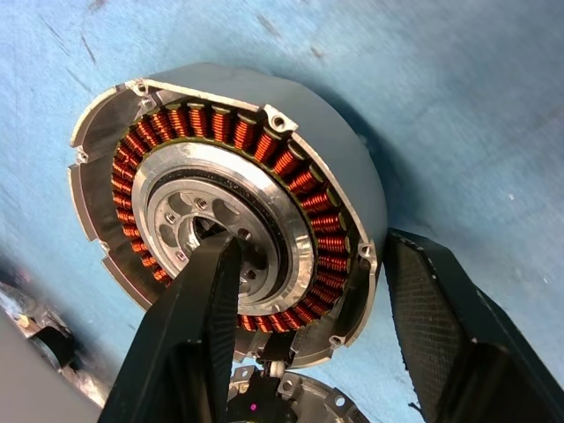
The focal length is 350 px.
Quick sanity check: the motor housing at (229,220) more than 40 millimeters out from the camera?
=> yep
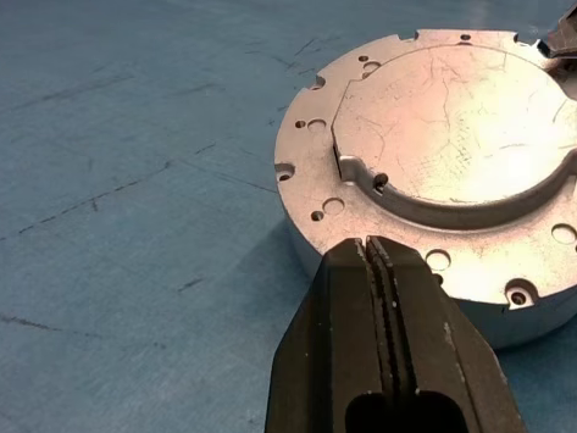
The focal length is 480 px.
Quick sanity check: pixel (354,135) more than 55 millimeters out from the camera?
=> yep
